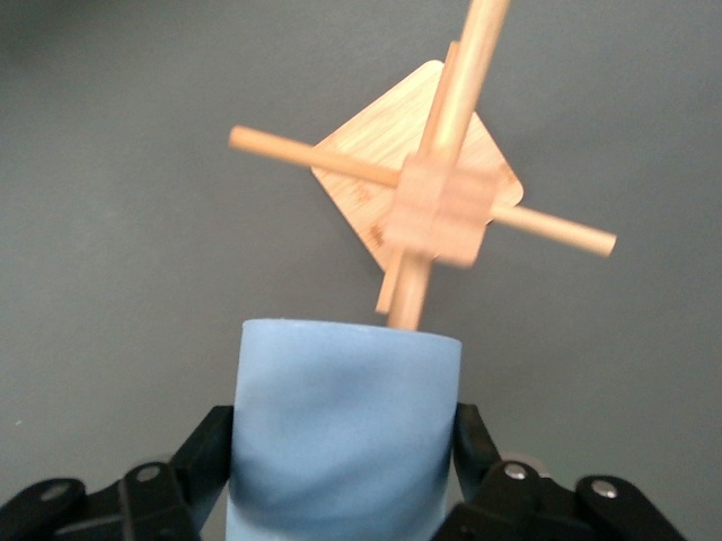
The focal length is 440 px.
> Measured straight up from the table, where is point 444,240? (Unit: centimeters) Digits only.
34
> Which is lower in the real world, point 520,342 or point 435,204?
point 520,342
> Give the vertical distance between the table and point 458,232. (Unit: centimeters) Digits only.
34
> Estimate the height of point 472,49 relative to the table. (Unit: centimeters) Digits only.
32
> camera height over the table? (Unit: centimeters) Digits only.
45
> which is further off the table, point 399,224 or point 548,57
point 399,224
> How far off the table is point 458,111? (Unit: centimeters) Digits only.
32
